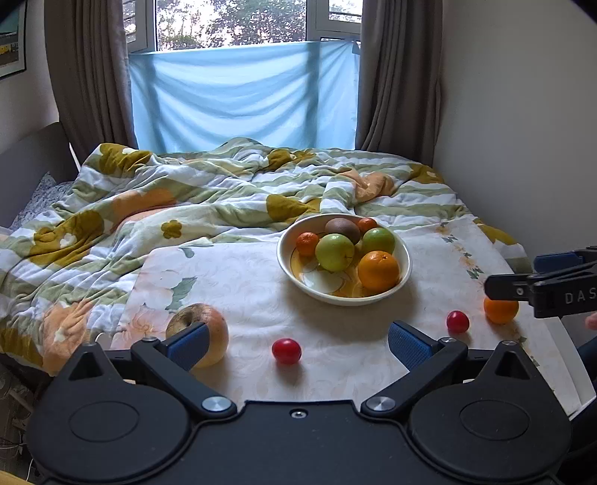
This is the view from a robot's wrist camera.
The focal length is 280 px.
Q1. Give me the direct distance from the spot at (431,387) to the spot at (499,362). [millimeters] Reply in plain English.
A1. The direct distance between the spot at (431,387) and the spot at (499,362) works out to 28 mm.

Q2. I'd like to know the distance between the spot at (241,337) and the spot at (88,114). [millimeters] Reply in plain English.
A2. The actual distance between the spot at (241,337) and the spot at (88,114) is close to 1514 mm.

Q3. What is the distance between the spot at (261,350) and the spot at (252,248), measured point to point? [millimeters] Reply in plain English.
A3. The spot at (261,350) and the spot at (252,248) are 191 mm apart.

